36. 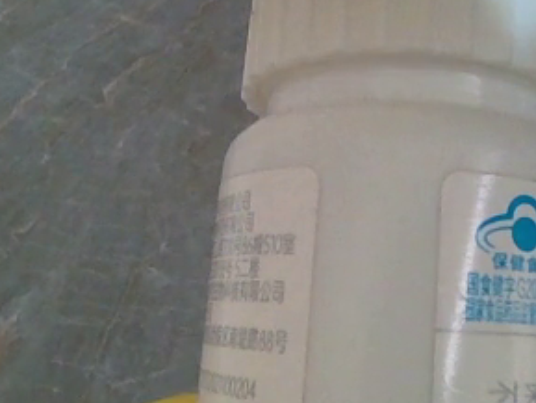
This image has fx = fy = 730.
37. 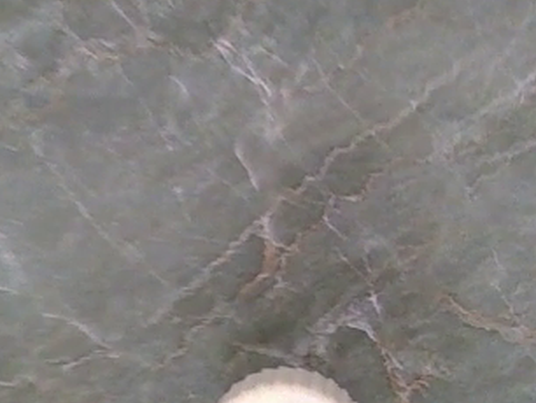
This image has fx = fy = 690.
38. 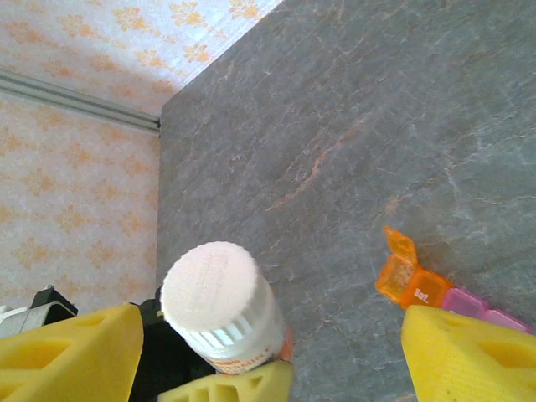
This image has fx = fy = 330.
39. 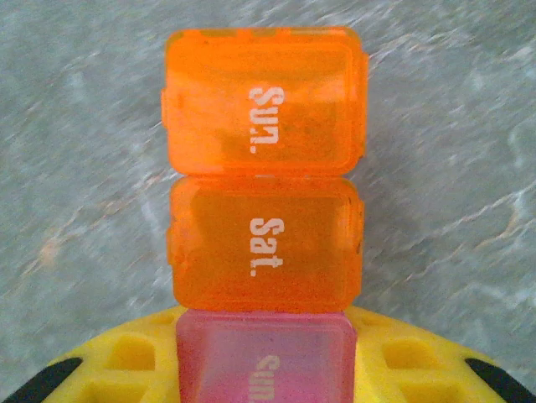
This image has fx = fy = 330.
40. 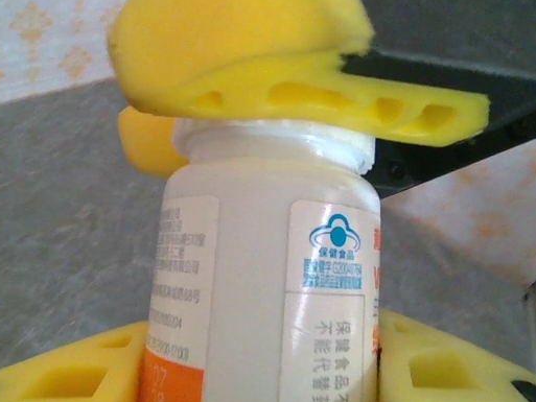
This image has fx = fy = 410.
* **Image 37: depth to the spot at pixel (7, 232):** 17.6 centimetres
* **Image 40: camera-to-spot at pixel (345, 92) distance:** 5.9 centimetres
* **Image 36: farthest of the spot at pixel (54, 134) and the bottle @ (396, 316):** The spot at pixel (54, 134)
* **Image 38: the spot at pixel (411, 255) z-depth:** 27.6 centimetres
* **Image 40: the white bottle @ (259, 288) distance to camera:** 6.2 centimetres
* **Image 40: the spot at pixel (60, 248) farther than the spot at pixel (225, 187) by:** 31.5 centimetres
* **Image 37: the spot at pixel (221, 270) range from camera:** 17.1 centimetres
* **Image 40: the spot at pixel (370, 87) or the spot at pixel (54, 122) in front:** The spot at pixel (370, 87)
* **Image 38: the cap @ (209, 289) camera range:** 12.8 centimetres
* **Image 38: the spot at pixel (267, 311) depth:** 13.6 centimetres
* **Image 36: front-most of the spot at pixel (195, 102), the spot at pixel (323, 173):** The spot at pixel (323, 173)
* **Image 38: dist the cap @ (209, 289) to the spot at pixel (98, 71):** 68.1 centimetres
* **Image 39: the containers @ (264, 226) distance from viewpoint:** 6.6 centimetres
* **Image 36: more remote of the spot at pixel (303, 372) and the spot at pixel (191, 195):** The spot at pixel (191, 195)
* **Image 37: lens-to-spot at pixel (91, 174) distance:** 17.4 centimetres
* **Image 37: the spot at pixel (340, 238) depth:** 16.8 centimetres
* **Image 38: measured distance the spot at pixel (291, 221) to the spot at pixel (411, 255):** 18.1 centimetres
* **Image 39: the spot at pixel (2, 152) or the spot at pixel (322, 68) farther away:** The spot at pixel (2, 152)
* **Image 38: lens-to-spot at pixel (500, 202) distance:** 26.4 centimetres
